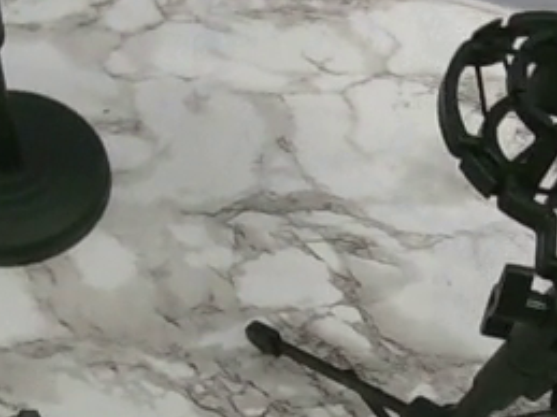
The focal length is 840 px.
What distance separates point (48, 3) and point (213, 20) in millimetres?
104

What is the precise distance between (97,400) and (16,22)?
256 millimetres

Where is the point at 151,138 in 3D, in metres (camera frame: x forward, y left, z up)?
(0.517, 0.074, 0.040)

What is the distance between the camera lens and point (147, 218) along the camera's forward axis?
48.6 centimetres

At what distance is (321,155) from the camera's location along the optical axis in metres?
0.527

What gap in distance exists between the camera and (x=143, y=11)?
0.572 metres

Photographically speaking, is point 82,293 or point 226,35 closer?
point 82,293

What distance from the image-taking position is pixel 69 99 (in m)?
0.525

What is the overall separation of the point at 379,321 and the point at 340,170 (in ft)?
0.338

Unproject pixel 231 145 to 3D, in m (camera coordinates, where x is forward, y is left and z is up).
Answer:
(0.522, 0.028, 0.037)

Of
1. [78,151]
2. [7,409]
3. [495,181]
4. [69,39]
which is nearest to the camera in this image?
[495,181]

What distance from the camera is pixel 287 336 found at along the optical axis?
17.96 inches

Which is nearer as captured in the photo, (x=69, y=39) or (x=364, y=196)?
(x=364, y=196)

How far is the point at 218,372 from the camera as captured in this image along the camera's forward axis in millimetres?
439

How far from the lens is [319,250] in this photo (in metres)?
0.489

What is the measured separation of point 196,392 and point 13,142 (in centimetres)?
16.2

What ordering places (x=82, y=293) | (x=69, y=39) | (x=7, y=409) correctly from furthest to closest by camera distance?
1. (x=69, y=39)
2. (x=82, y=293)
3. (x=7, y=409)

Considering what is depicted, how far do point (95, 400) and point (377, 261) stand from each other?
17.8 centimetres

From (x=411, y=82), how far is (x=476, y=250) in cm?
13.0

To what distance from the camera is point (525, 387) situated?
0.975 ft

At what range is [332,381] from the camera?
1.459 feet

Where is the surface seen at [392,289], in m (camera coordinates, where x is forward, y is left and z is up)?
(0.481, -0.066, -0.047)

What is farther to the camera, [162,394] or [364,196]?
[364,196]
